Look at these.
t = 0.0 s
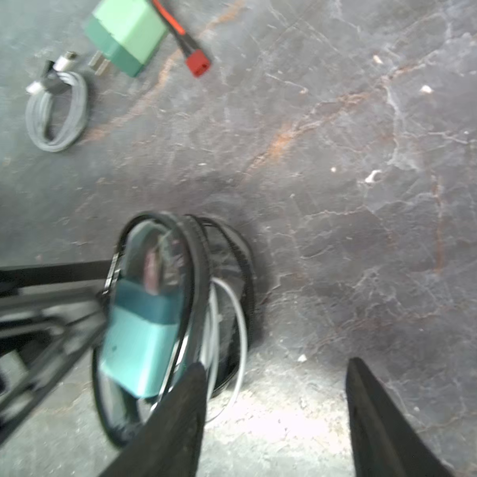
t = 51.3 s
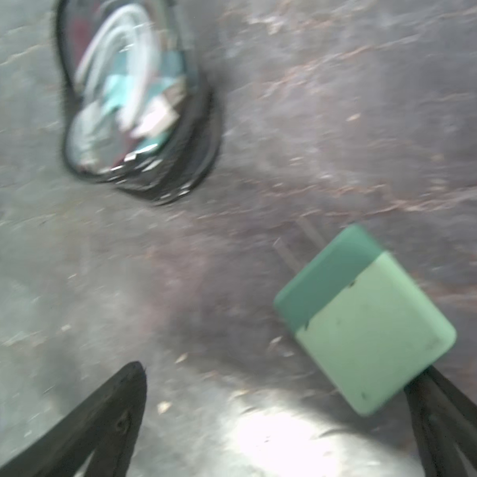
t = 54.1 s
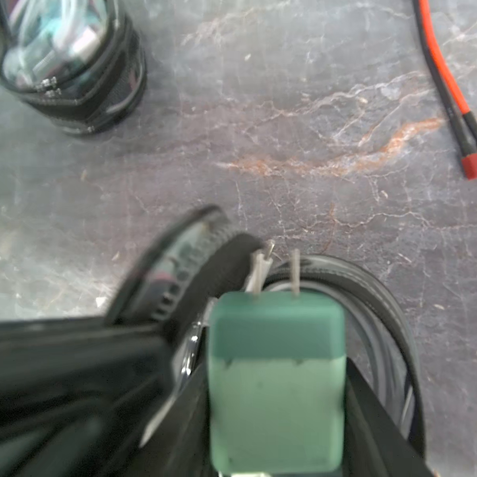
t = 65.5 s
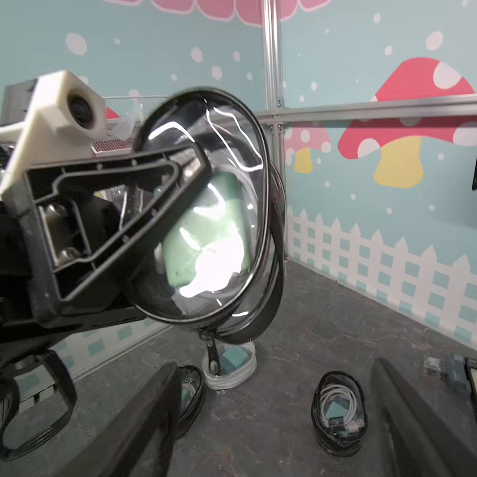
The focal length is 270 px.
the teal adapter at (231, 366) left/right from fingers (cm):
left 8
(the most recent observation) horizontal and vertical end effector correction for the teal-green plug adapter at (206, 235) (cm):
left 3 and up 3
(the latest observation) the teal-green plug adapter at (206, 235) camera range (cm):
12
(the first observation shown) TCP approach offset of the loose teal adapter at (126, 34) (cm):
16
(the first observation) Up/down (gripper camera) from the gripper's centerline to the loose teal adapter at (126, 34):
up
